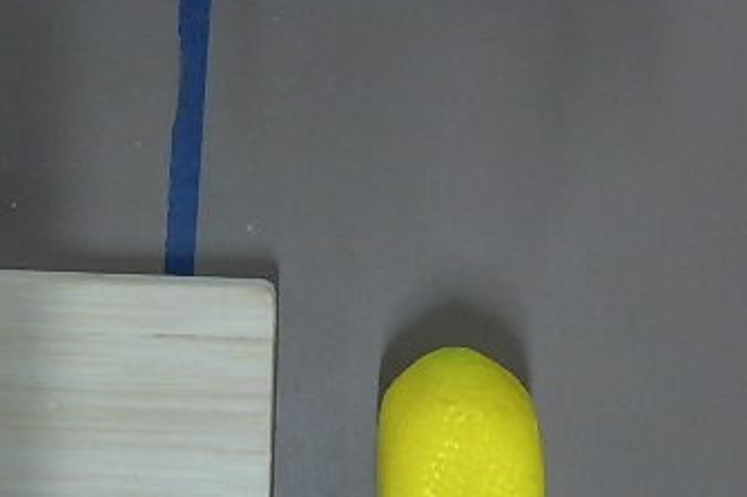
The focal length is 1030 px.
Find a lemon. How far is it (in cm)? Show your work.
Position in the image: (458, 429)
Opposite edges: (377, 482), (542, 482)
Size in pixels = 542 - 377 = 165 px
True size: about 5.0 cm
Depth = focal length * true size / size in pixels = 1030 * 5.0 / 165 = 31.2 cm
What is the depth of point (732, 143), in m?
0.340
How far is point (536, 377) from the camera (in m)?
0.348
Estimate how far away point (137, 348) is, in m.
0.335
